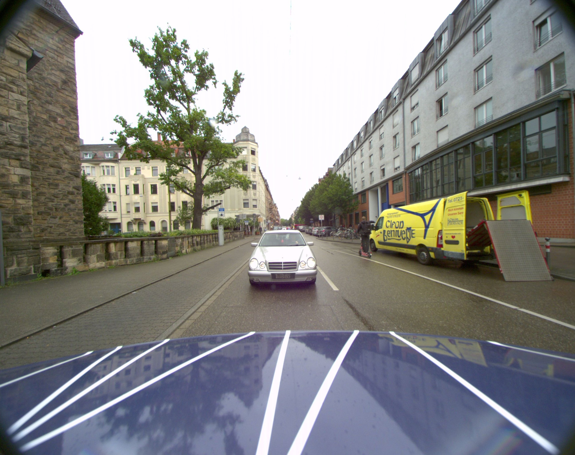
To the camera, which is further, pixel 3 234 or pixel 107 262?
pixel 107 262

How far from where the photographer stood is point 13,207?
5.69m

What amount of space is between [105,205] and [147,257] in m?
8.74

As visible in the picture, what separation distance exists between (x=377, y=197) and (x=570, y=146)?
2407 centimetres

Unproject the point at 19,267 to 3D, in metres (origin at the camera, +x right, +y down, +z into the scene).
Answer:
(-7.60, 1.05, 5.70)

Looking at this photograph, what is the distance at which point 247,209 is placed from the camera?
39903 millimetres

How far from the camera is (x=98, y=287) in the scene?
567 centimetres

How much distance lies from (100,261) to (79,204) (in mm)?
4062

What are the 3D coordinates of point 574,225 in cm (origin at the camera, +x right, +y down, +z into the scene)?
(1394, -20, 985)

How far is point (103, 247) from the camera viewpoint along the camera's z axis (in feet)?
25.0

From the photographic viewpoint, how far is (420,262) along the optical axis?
25.3 feet

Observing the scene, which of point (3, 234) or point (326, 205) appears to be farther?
point (326, 205)

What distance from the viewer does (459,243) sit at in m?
6.02

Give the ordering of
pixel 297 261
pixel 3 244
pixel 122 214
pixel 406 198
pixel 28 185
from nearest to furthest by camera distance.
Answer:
pixel 297 261 → pixel 3 244 → pixel 28 185 → pixel 406 198 → pixel 122 214

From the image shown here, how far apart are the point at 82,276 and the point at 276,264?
280 inches

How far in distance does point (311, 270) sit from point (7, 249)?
327 inches

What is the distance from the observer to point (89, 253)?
7.10 m

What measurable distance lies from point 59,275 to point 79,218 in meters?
4.20

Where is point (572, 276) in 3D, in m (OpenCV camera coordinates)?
(7.95, 1.31, 5.66)

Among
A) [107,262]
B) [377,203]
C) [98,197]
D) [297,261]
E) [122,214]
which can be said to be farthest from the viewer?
[122,214]

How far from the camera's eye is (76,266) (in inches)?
268

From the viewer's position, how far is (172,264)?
369 inches

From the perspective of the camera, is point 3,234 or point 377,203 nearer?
point 3,234
